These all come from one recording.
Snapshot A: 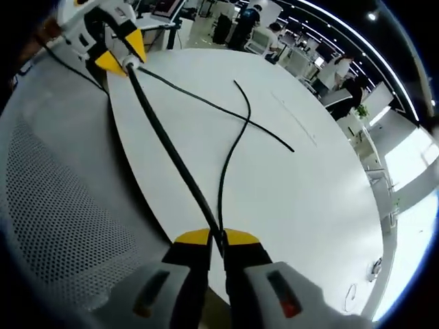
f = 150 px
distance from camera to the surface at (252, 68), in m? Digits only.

0.612

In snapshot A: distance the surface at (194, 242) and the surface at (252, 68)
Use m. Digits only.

0.792

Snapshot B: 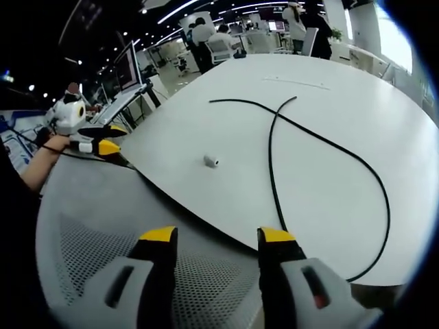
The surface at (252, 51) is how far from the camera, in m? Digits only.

2.540

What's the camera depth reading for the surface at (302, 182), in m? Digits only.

0.224

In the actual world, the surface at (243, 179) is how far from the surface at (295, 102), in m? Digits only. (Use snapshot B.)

0.296

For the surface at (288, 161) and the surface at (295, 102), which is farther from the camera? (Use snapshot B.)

surface at (295, 102)

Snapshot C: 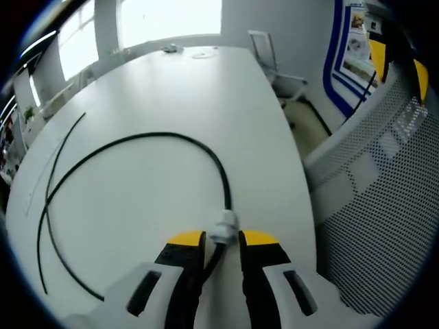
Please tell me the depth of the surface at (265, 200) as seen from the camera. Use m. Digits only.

0.146

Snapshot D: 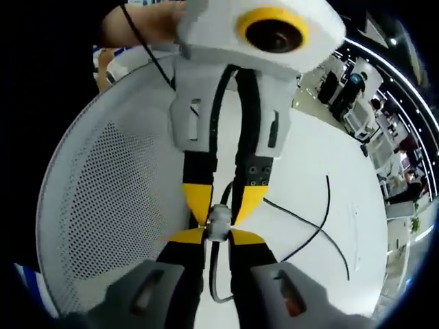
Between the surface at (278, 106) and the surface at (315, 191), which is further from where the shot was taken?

surface at (315, 191)

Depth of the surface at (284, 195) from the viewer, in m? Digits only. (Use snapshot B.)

0.222

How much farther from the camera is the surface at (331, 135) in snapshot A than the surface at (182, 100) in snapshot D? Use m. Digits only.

0.517

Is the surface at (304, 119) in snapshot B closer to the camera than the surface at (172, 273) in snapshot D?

No

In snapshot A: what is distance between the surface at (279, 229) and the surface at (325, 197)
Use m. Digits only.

0.231

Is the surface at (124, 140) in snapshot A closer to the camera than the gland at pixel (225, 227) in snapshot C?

No

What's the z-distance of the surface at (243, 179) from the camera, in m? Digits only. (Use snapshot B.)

0.265

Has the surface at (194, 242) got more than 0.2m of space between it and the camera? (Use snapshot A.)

No

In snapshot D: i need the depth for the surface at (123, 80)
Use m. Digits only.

0.120

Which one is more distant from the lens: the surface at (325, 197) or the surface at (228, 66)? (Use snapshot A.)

surface at (228, 66)

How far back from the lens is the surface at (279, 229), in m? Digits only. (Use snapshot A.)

0.265

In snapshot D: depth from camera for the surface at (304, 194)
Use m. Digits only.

0.348

